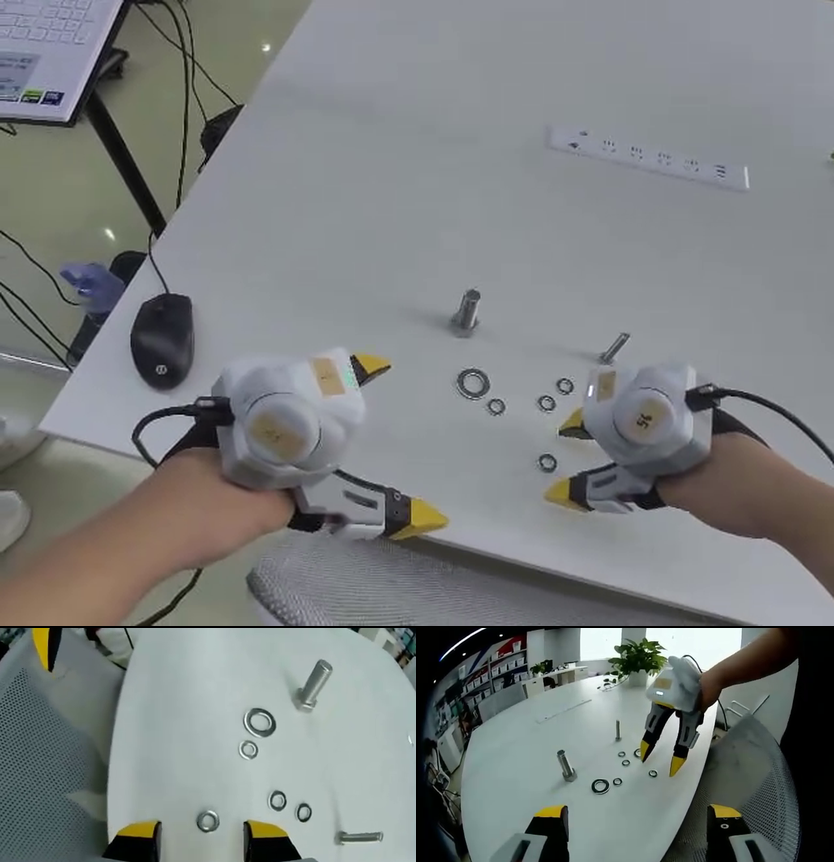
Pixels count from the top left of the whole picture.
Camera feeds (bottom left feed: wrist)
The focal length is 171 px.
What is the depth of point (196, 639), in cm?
23.8
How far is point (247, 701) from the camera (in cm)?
17.7
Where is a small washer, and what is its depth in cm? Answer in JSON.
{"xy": [208, 821], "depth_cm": 13.1}
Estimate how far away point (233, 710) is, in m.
0.173
